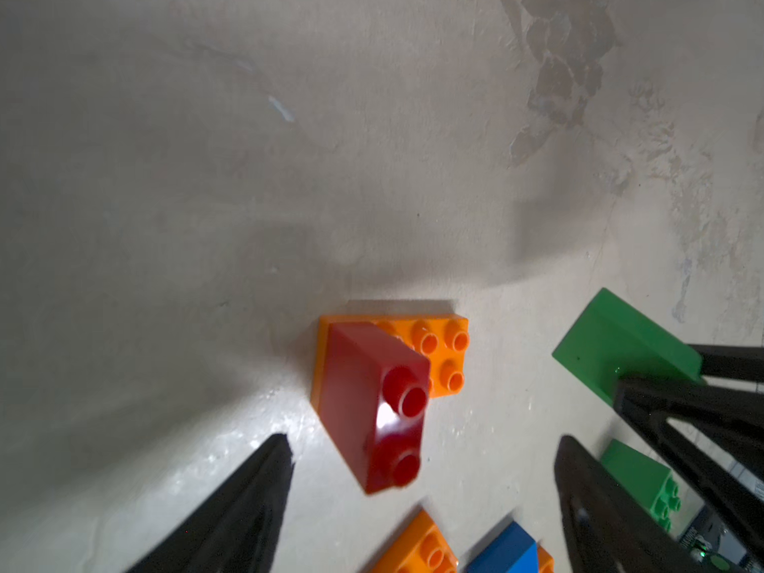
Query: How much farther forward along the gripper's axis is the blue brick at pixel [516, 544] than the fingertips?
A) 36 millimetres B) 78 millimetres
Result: A) 36 millimetres
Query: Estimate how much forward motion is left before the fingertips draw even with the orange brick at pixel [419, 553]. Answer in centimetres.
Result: 1.4 centimetres
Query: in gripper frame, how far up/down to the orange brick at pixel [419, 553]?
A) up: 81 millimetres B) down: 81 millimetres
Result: B) down: 81 millimetres
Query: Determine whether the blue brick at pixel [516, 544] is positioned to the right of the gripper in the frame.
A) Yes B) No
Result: A) Yes
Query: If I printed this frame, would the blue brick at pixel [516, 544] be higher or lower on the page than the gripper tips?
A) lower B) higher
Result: A) lower
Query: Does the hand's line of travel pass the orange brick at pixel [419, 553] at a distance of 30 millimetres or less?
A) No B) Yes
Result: A) No
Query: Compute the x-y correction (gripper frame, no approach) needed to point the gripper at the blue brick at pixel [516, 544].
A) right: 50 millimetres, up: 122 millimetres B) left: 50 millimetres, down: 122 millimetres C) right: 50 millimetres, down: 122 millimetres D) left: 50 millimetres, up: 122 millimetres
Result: C) right: 50 millimetres, down: 122 millimetres
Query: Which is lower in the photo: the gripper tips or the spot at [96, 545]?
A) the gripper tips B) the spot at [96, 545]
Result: B) the spot at [96, 545]
